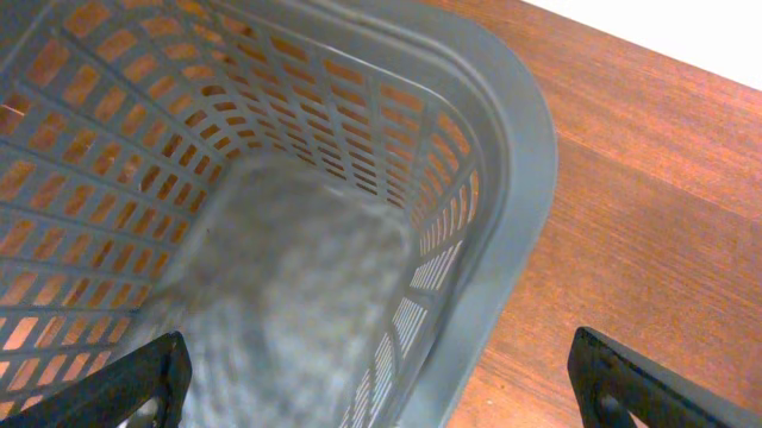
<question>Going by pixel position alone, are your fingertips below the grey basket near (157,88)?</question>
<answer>Yes.</answer>
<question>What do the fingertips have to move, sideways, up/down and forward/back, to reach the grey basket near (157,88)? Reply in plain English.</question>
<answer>Looks like 0.178 meters to the left, 0.029 meters up and 0.245 meters forward.</answer>
